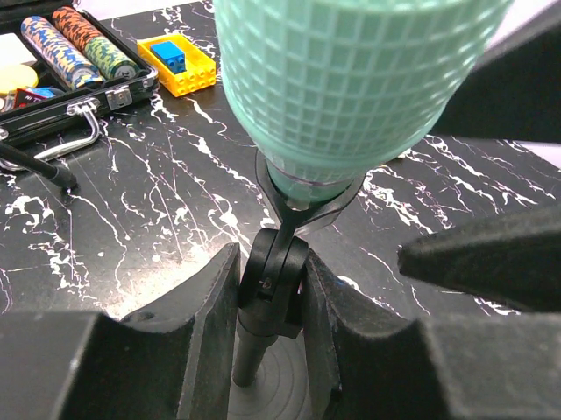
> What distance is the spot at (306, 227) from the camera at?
~0.128 meters
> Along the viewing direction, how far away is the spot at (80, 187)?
~0.347 meters
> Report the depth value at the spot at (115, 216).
~0.332 meters
